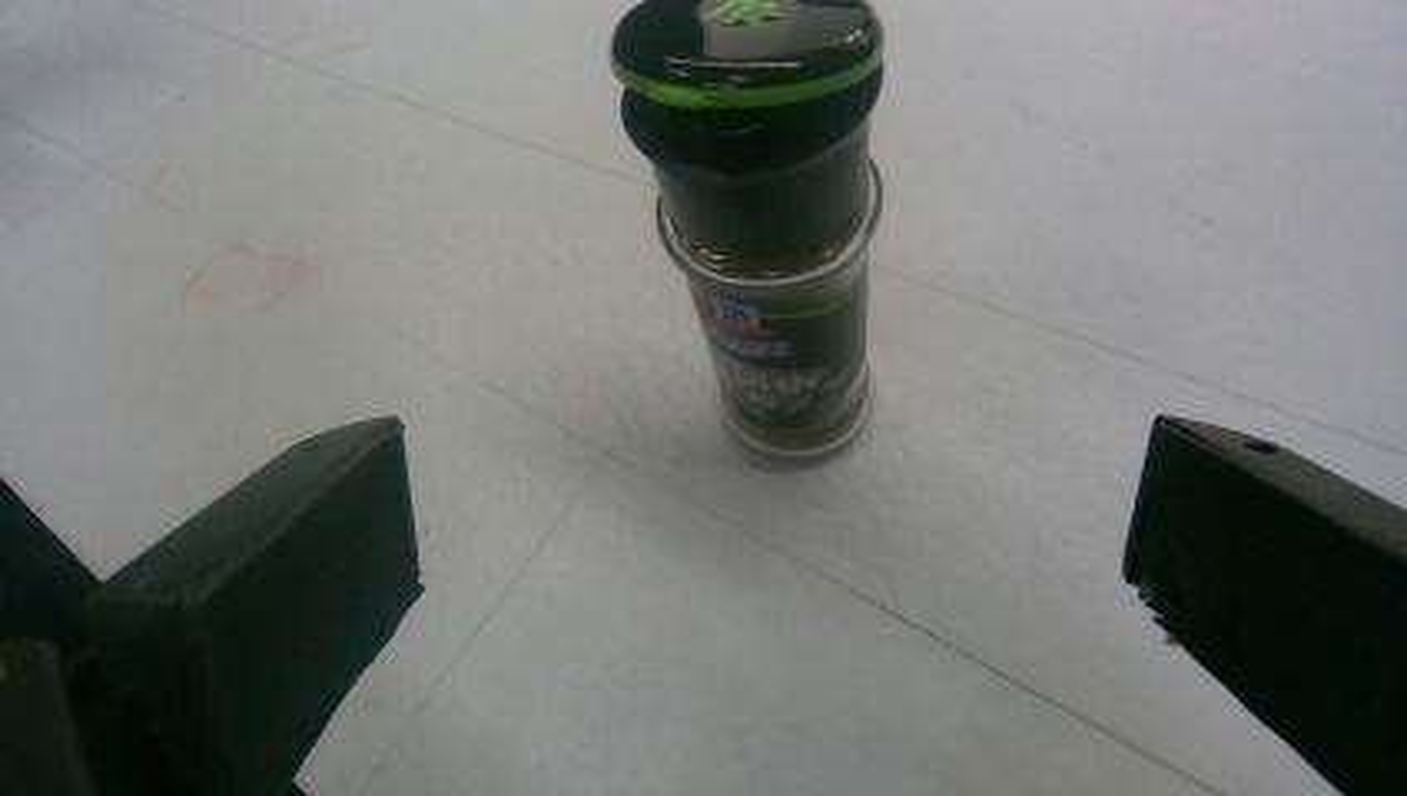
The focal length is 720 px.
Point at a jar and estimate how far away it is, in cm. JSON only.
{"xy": [764, 233], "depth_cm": 12.1}
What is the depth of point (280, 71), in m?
0.339
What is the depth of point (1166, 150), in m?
0.228
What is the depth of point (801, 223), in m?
0.120
